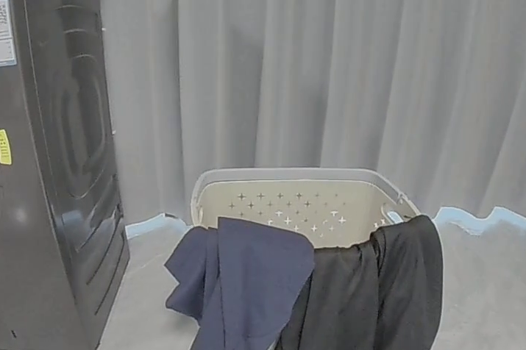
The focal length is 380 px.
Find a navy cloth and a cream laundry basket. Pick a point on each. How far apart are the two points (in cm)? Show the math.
Navy cloth: pixel (239, 275), depth: about 54.3 cm
Cream laundry basket: pixel (327, 204), depth: about 80.8 cm
Gap in the image plane: about 22.3 cm
Depth gap = 80.8 - 54.3 = 26.5 cm
Straight-line distance = sqrt(gap in the image plane^2 + depth gap^2) = sqrt(22.3^2 + 26.5^2) = 34.6 cm
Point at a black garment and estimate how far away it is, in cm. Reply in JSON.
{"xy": [367, 310], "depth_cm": 57.7}
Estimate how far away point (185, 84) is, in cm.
101.2
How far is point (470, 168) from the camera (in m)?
1.188
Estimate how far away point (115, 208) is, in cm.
94.7
